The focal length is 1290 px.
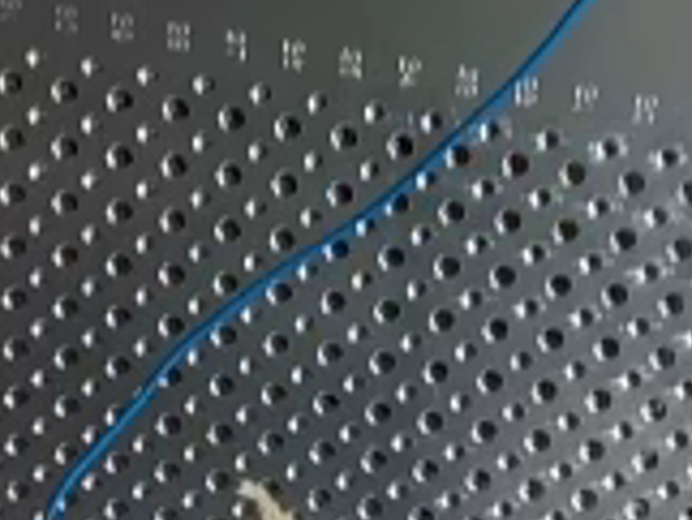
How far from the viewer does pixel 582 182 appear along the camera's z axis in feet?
1.423

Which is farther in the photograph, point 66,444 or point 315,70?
point 66,444

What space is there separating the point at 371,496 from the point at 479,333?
0.260 feet

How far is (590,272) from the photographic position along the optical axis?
0.440m

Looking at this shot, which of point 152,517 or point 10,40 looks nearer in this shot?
point 10,40

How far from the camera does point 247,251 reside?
0.475 metres

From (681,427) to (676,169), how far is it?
9.2 centimetres

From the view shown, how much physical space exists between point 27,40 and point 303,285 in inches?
4.89

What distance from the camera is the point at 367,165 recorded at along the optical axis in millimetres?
455

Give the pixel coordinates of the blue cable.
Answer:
[281, 272]

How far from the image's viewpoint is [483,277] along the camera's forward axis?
1.484ft

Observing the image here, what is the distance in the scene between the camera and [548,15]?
0.423 m

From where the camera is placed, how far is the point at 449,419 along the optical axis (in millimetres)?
469

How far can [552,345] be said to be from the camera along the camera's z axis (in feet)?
1.485

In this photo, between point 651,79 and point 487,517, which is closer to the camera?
point 651,79

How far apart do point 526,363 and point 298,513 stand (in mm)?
109

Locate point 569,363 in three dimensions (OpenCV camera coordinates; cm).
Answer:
(7.8, 3.6, 45.1)

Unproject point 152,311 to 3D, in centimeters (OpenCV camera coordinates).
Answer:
(-7.0, 1.9, 49.2)
